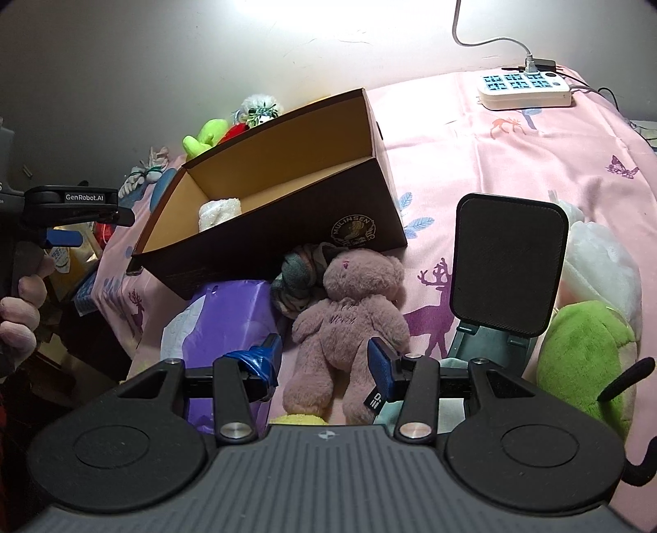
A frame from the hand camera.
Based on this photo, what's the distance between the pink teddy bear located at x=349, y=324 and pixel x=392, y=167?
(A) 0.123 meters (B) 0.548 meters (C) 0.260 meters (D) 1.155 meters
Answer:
(C)
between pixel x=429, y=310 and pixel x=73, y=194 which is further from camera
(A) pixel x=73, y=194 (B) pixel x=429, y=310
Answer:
(B)
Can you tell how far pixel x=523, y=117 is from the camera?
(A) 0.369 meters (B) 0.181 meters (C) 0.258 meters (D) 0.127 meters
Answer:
(A)
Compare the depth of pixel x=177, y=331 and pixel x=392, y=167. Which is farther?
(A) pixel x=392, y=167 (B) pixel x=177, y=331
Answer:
(A)
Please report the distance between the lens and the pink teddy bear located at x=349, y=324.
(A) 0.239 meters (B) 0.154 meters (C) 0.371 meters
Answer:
(A)
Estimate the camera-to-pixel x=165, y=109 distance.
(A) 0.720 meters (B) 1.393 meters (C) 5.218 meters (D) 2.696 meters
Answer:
(A)
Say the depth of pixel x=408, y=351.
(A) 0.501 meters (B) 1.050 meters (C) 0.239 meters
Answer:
(C)
